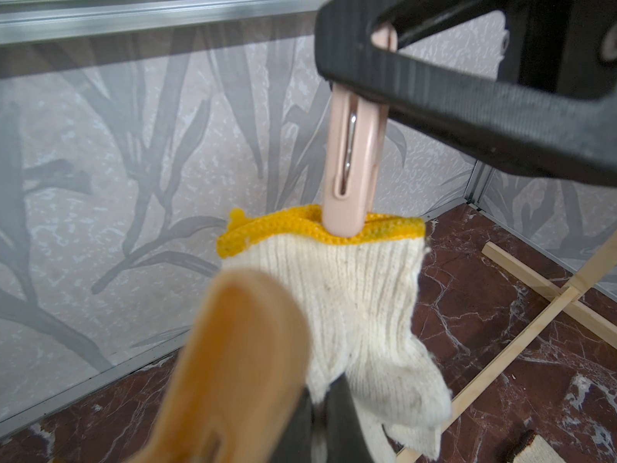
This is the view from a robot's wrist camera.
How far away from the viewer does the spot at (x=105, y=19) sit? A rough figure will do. 20 centimetres.
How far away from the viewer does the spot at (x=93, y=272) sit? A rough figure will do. 33 centimetres.
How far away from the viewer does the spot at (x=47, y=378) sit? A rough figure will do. 38 centimetres.
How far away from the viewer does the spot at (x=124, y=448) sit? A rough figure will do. 33 centimetres.
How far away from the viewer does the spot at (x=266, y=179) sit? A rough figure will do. 37 centimetres.
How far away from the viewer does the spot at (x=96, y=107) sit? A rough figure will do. 25 centimetres.
